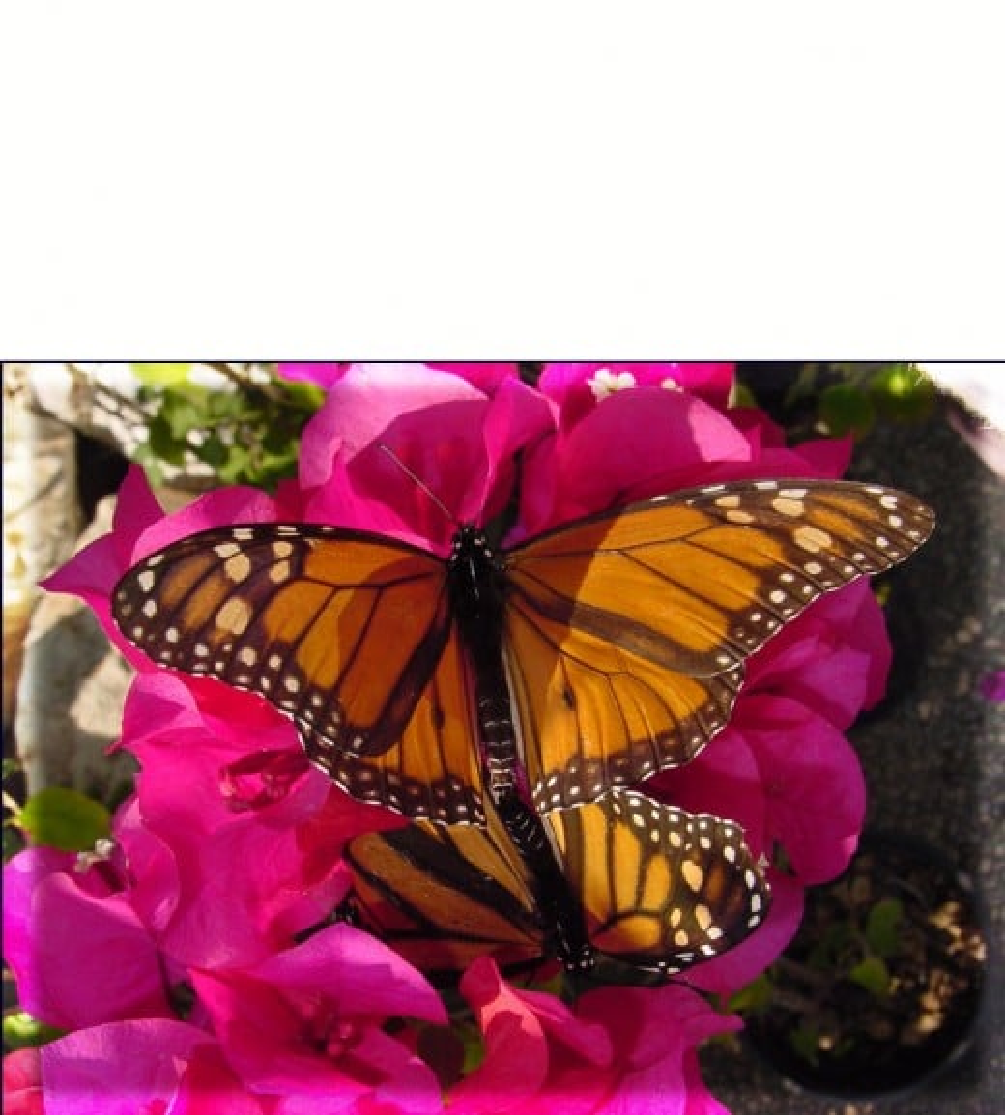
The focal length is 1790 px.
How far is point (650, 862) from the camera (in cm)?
20.7
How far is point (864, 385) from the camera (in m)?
0.289
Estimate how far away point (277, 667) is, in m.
0.195
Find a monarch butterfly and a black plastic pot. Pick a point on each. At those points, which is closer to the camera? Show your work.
Monarch butterfly: pixel (513, 636), depth ≈ 21.1 cm
Black plastic pot: pixel (913, 994), depth ≈ 28.6 cm
Comparison: 21.1 < 28.6
Answer: monarch butterfly
